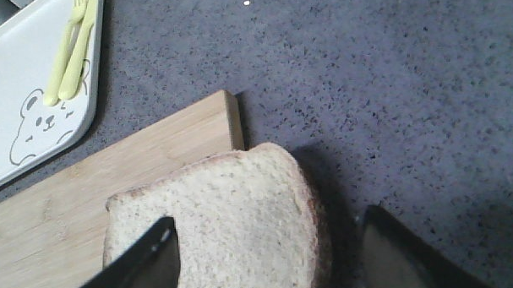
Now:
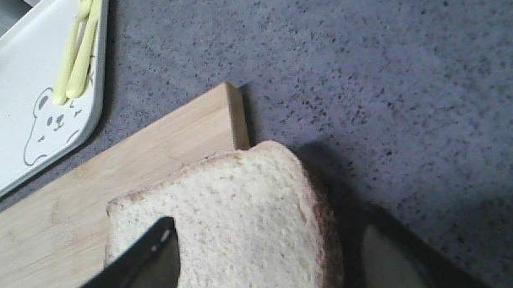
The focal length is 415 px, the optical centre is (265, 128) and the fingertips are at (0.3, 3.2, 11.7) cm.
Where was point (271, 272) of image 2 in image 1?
[268, 258]
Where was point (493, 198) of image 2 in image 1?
[462, 196]
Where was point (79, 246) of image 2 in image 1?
[74, 241]
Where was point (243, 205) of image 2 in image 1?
[243, 200]
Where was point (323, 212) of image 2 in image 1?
[316, 205]
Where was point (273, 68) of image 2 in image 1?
[268, 79]
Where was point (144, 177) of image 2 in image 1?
[141, 176]
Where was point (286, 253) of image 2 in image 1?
[282, 241]
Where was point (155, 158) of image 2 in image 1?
[152, 158]
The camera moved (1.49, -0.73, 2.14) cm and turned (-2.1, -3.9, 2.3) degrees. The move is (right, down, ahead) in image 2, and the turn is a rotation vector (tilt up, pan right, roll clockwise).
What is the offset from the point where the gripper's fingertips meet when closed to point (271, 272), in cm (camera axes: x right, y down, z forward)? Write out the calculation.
Match in image 1: (268, 258)
Lens distortion: small
Corrected for the turn = (268, 258) rotated by (2.1, 3.9, -2.3) degrees = (301, 241)
Shift in y = 241 - 272 = -31 px
Pixels from centre = 241 - 128 = 113 px
Depth = (focal length * move down - pixels from centre * move ahead) / shift = (415 * (-0.73) - 113 * 2.14) / (-31) = (-302.95 - 241.82) / (-31) = -544.77 / (-31) = 17.6 cm
Right of the camera = (x - centre x) * depth / focal length = (271 - 265) * 17.6 / 415 = 0.3 cm
Down from the camera = (y - centre y) * depth / focal length = (272 - 128) * 17.6 / 415 = 6.1 cm
From the fingertips = (right, down, depth) - fingertips = (0.3, 6.1, 17.6) - (0.3, 3.2, 11.7) = (0.0, 2.9, 5.9) cm
Between the fingers? no
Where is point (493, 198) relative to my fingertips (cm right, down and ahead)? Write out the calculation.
Match in image 1: (462, 196)
Lens distortion: small
Corrected for the turn = (462, 196) rotated by (2.1, 3.9, -2.3) degrees = (499, 174)
Shift in y = 174 - 198 = -24 px
Pixels from centre = 174 - 128 = 46 px
Depth = (focal length * move down - pixels from centre * move ahead) / shift = (415 * (-0.73) - 46 * 2.14) / (-24) = (-302.95 - 98.44) / (-24) = -401.39 / (-24) = 16.7 cm
Right of the camera = (x - centre x) * depth / focal length = (493 - 265) * 16.7 / 415 = 9.2 cm
Down from the camera = (y - centre y) * depth / focal length = (198 - 128) * 16.7 / 415 = 2.8 cm
From the fingertips = (right, down, depth) - fingertips = (9.2, 2.8, 16.7) - (0.3, 3.2, 11.7) = (8.9, -0.4, 5.0) cm
Between the fingers? no
